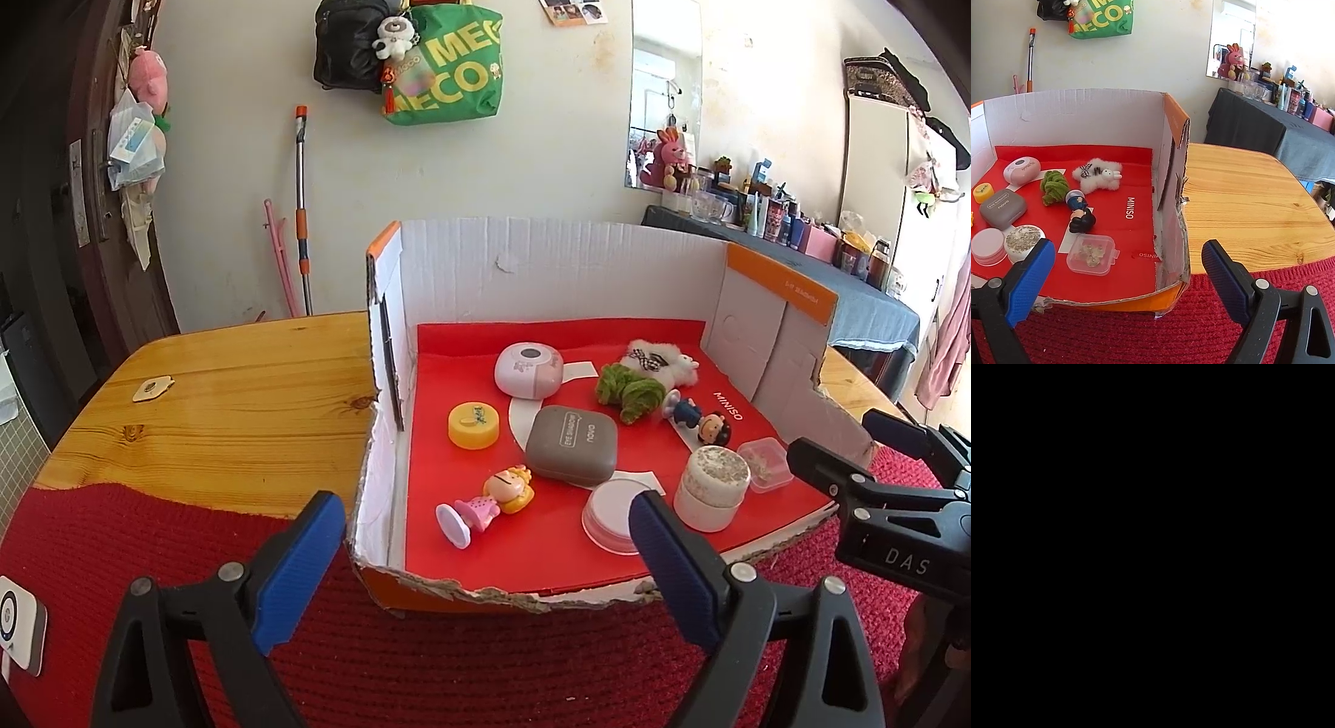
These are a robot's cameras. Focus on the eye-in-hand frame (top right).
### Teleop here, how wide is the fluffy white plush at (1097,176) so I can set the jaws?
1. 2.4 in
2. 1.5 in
1

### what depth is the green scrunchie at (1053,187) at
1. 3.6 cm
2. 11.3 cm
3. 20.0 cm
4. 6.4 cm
3

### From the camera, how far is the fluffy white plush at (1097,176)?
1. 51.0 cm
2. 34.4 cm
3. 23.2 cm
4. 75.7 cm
3

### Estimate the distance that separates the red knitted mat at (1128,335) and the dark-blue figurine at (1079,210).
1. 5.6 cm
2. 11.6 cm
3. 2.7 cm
2

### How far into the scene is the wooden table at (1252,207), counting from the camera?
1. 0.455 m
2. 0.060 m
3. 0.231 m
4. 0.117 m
3

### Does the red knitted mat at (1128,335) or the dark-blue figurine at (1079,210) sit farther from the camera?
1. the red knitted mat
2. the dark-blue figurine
2

